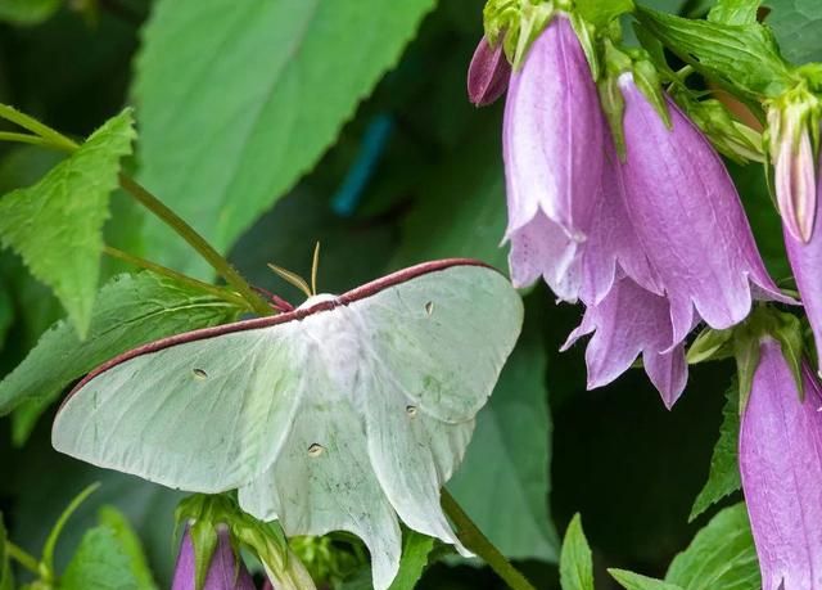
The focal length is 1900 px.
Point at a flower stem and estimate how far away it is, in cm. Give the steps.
Position in the image: (197, 243)
Edge pixels: (121, 174), (272, 312)
Span in pixels = sqrt((272 - 121)^2 + (312 - 174)^2) = 205 px
Physical span: about 4.5 cm
Distance from the camera = focal length * physical span / span in pixels = 1900 * 4.5 / 205 = 41.7 cm
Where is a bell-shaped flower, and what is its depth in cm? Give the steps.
Position in the image: (551, 157)
Edge pixels: (559, 13), (559, 296)
Span in pixels = 296 - 13 = 283 px
Physical span: about 5.6 cm
Distance from the camera = focal length * physical span / span in pixels = 1900 * 5.6 / 283 = 37.6 cm
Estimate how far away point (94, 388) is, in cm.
38.1
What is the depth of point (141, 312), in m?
0.427
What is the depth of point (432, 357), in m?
0.398
